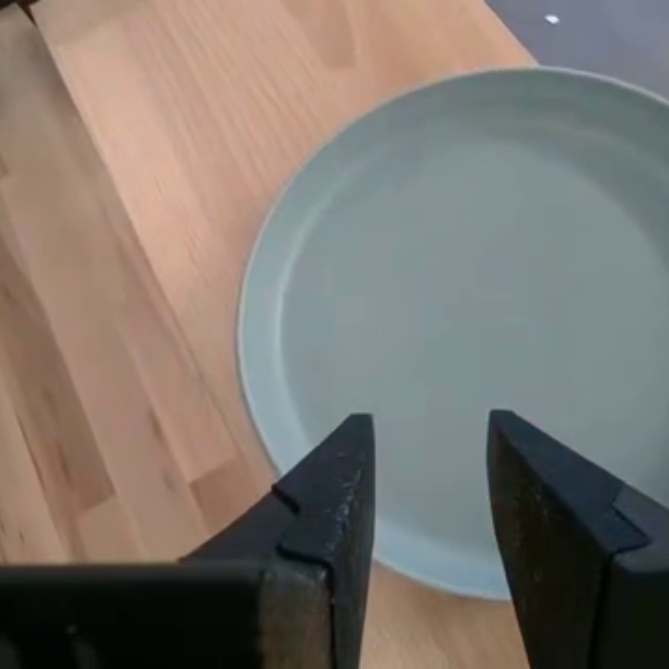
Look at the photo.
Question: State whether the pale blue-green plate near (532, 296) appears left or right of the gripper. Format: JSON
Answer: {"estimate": "right"}

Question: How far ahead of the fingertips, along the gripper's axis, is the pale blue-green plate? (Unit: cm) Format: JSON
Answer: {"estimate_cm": 12}

